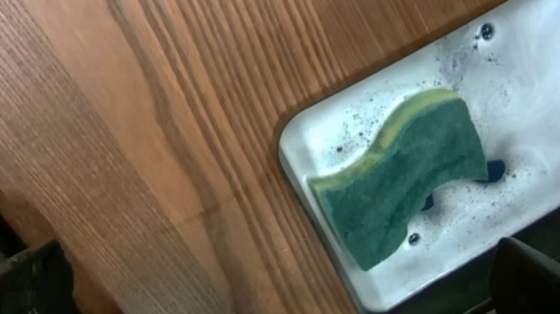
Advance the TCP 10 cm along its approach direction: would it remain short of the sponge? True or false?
True.
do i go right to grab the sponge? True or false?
True.
